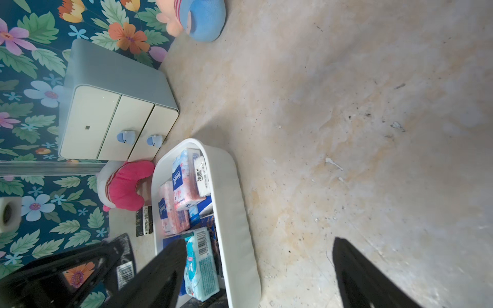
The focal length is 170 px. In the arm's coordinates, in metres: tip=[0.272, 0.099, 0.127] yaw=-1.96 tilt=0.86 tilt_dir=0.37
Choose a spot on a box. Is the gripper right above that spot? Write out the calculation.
Box: pixel (234, 213)
Going straight down, the gripper lands at: (323, 211)
Offset right in the picture ≈ -0.109 m
Offset up in the picture ≈ -0.012 m
Picture right, in the arm's axes = (cos(yaw), sin(yaw)) = (cos(-1.96), sin(-1.96)) = (-0.379, -0.925)
Picture up, in the arm's axes = (-sin(yaw), cos(yaw)) = (0.925, -0.379)
Move = offset right * picture right + offset up * picture up = -0.109 * (-0.379, -0.925) + (-0.012) * (0.925, -0.379) = (0.030, 0.105) m
Target = tip + move = (0.272, 0.099) + (0.030, 0.105) = (0.302, 0.204) m
Distance to move = sqrt(0.030^2 + 0.105^2) = 0.109 m
Lined up (within 0.02 m)? 0.109 >= 0.02, so no
